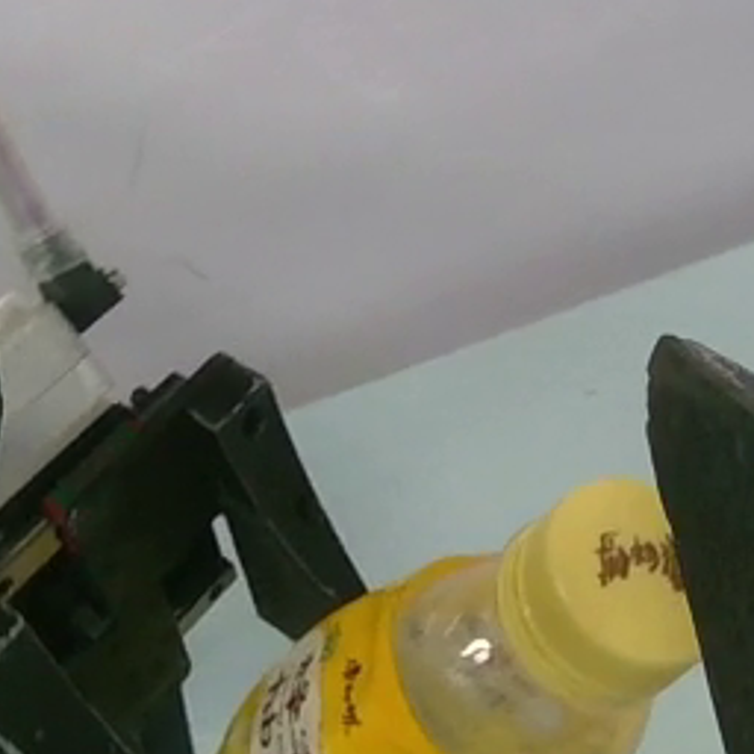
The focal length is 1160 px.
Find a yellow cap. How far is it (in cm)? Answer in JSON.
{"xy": [593, 608], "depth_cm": 19.0}
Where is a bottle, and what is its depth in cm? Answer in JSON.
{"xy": [428, 743], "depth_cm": 21.4}
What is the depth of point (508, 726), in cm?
20.6
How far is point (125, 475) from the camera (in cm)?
29.2
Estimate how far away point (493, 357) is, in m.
0.89
